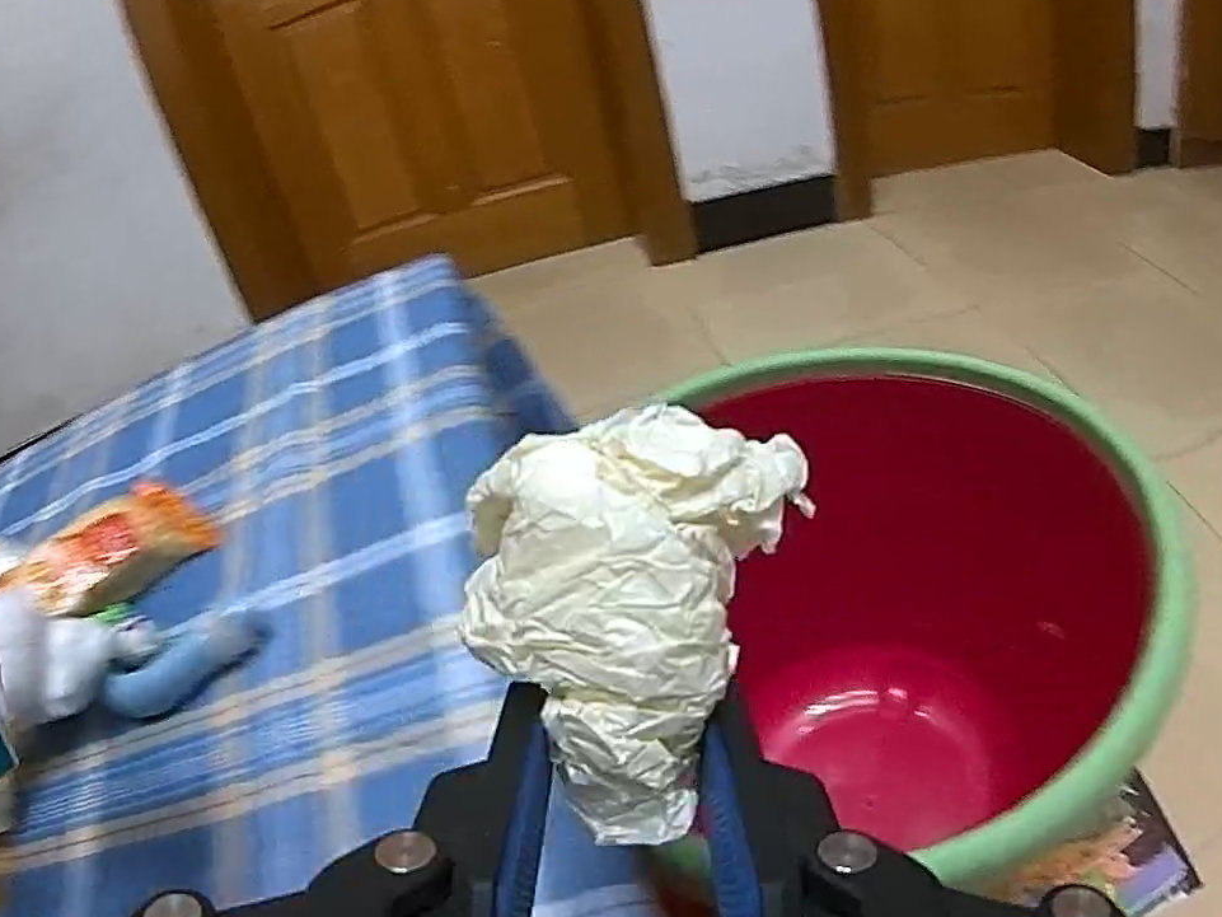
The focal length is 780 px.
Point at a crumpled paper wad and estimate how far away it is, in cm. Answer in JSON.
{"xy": [618, 593], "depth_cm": 10.4}
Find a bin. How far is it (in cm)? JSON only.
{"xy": [949, 593], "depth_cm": 39.7}
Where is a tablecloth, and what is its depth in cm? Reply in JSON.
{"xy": [351, 440], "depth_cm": 33.4}
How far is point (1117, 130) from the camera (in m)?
1.62
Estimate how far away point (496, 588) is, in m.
0.11
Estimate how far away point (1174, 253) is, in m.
1.35
